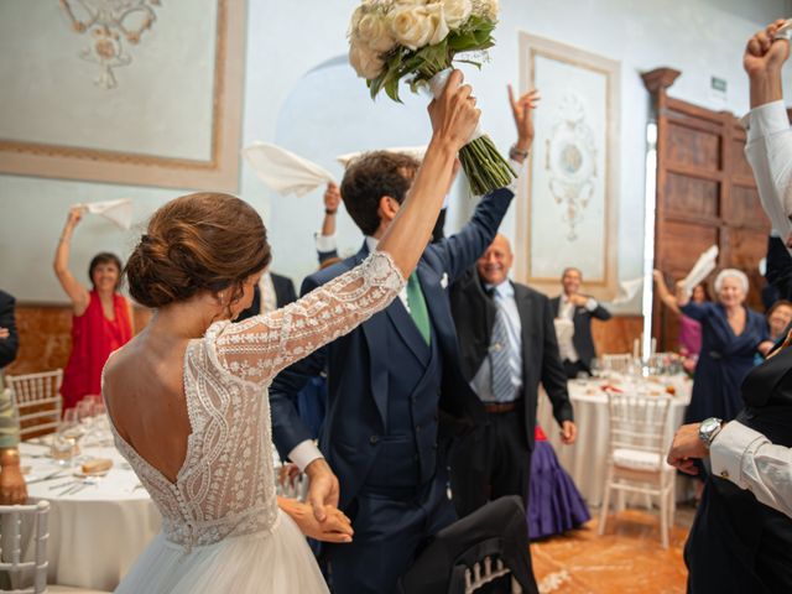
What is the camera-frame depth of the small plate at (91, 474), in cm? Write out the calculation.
Opposite edges: (72, 474), (107, 474)
True size parallel to the image plane ~ 13.5 cm
Apparent size = 107 - 72 = 35 px
Focal length ~ 640 px
Depth = focal length * true size / apparent size = 640 * 13.5 / 35 = 246.9 cm
